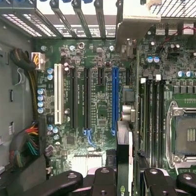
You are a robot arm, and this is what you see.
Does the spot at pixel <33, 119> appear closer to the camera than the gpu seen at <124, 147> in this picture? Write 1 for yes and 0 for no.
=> 0
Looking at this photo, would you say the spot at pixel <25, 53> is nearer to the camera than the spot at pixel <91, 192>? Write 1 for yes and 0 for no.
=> 0
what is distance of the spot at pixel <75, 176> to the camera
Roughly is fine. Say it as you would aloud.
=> ninety-nine millimetres
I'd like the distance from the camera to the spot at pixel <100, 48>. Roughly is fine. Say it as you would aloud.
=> two hundred eighty-six millimetres
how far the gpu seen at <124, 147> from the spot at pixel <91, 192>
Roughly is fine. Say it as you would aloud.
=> fifty millimetres
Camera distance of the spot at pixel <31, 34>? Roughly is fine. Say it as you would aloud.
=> two hundred sixty-seven millimetres
